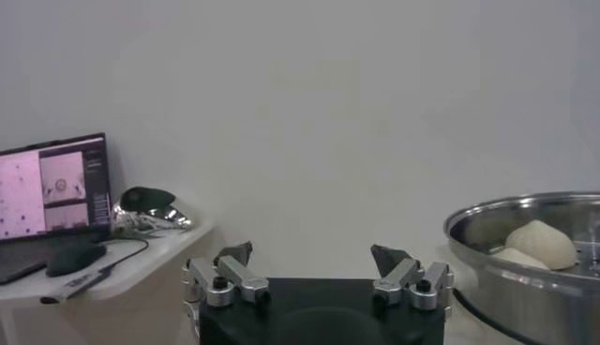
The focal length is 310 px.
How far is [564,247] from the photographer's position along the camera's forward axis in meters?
0.39

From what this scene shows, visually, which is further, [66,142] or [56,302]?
[66,142]

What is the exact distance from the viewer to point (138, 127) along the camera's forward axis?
30.99 inches

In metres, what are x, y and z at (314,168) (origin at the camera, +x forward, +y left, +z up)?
(0.727, -0.034, 0.022)

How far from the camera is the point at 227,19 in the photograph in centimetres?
73.8

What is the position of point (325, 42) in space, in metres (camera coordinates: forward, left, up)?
(0.707, -0.059, 0.309)

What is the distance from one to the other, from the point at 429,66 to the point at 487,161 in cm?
24.6

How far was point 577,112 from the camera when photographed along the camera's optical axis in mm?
648

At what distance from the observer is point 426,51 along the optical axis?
67.9cm

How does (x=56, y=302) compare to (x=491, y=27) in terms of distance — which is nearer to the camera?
(x=56, y=302)

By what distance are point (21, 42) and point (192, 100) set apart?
1.698 ft

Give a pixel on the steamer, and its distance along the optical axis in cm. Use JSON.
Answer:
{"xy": [534, 282], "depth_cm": 25.3}

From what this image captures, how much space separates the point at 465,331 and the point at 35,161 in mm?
1024

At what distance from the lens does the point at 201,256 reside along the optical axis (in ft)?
2.56

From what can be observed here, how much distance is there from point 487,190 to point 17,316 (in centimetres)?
128.0

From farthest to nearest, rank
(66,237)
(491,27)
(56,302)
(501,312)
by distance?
(66,237) > (491,27) > (56,302) > (501,312)

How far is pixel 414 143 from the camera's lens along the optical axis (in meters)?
0.69

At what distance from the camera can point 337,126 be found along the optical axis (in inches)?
28.08
